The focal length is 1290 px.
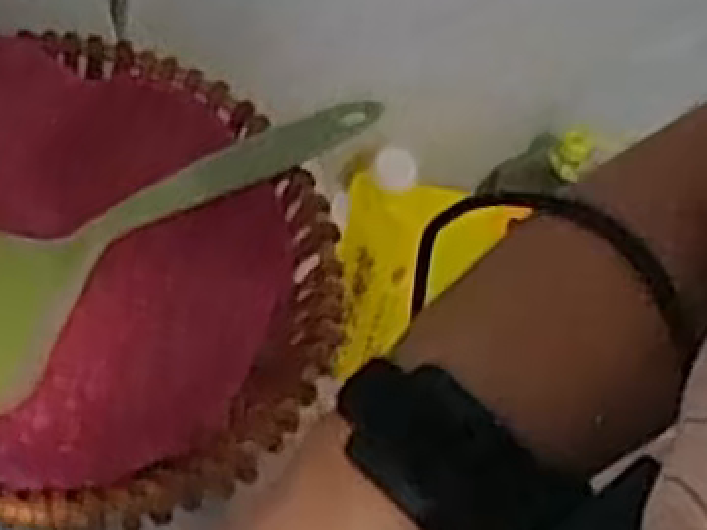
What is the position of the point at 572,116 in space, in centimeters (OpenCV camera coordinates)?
(23.0, -16.2, 147.1)

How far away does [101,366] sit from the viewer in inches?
22.00

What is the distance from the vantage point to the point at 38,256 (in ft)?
1.93

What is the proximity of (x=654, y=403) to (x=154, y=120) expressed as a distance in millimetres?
320

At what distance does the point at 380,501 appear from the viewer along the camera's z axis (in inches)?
14.38

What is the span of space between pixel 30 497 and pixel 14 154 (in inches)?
7.02

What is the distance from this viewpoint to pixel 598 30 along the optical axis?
140.5 centimetres

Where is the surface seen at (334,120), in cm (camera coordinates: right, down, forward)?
(-1.0, -6.6, 59.8)

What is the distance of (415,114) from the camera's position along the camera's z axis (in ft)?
4.71

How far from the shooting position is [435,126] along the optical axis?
4.764 feet

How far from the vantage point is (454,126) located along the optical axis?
1.46 m

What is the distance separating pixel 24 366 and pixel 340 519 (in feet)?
0.79

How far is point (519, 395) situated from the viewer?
1.232 feet

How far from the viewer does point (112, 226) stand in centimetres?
59.3

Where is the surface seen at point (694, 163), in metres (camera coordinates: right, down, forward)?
(0.094, -0.029, 0.390)
